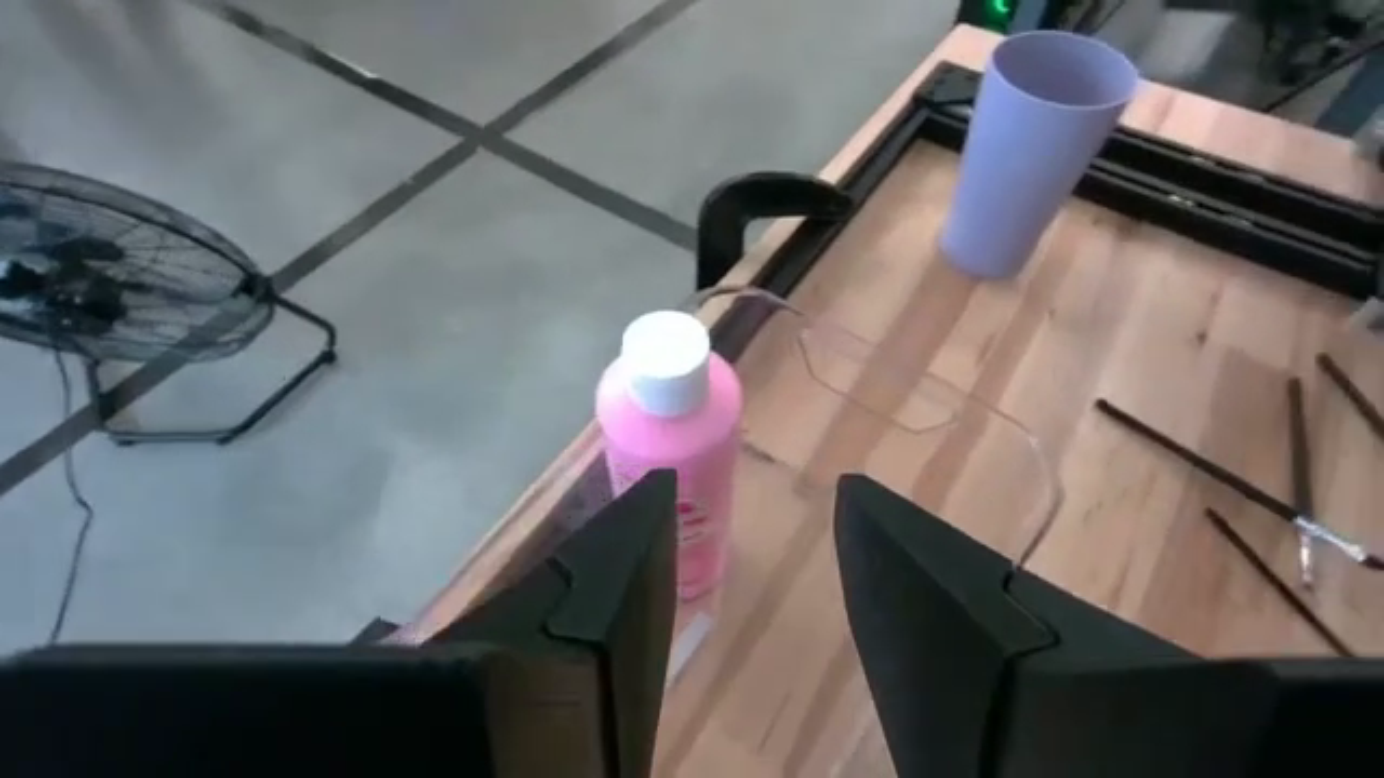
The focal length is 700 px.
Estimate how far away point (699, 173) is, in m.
1.857
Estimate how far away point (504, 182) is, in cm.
183.0
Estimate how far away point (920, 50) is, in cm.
222.1
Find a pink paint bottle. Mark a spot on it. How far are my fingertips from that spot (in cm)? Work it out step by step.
Where the fingertips would meet: pixel (761, 517), depth ≈ 11.0 cm
Pink paint bottle: pixel (671, 403), depth ≈ 21.9 cm
Forward = object depth - fingertip depth = 21.9 - 11.0 = 10.9 cm
Right of the fingertips ≈ -1.8 cm
Down from the fingertips ≈ -1.7 cm
Distance = √(forward² + right² + down²) = √(10.9² + (-1.8)² + (-1.7)²) = 11.2 cm
